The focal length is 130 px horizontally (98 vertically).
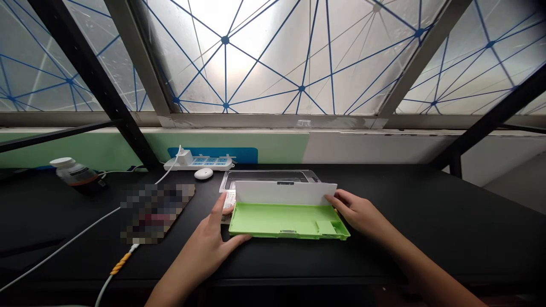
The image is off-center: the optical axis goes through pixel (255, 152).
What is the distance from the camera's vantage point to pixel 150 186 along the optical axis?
1.329 ft

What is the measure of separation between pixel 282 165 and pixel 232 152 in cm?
23.8

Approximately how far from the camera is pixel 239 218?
0.29 meters

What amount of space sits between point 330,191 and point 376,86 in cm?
50.3

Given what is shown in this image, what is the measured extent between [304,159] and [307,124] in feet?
0.62

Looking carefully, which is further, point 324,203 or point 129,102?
point 129,102

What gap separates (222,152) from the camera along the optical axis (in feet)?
1.76

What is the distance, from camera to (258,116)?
20.17 inches

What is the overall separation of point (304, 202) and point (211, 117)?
1.561ft

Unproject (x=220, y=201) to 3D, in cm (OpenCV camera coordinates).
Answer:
(-6.7, 12.6, 25.9)

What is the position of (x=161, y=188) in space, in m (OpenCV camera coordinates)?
(-0.306, 0.155, 0.438)

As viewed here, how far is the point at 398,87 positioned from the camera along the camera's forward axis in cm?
45.4

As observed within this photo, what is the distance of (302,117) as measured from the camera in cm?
51.6

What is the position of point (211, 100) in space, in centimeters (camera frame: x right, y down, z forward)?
(-15.3, -24.2, 47.6)

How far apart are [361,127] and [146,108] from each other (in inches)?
33.88

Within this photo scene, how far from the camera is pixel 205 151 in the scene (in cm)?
52.7

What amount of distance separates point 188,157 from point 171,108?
0.795ft

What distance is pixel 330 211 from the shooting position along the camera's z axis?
0.30 metres

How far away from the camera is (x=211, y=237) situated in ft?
0.73
